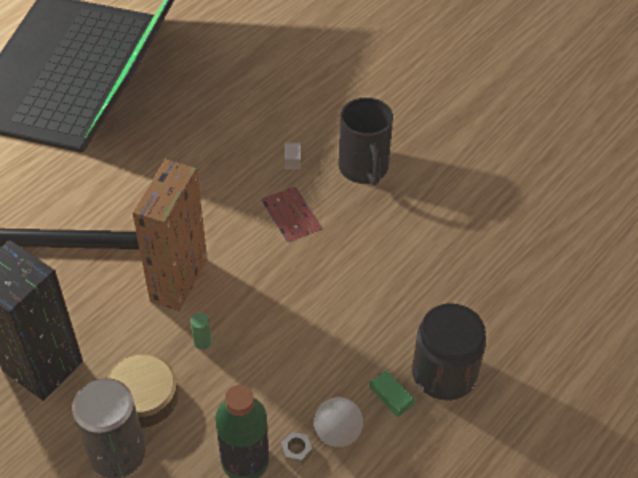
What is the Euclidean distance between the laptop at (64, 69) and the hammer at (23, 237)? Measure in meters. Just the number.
0.34

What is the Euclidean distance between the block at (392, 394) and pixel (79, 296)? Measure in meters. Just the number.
0.43

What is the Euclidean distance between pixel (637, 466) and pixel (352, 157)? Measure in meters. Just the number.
0.54

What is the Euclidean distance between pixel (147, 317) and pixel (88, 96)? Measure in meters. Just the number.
0.41

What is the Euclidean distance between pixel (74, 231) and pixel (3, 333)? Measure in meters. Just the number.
0.25

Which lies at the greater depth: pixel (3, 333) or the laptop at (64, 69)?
laptop at (64, 69)

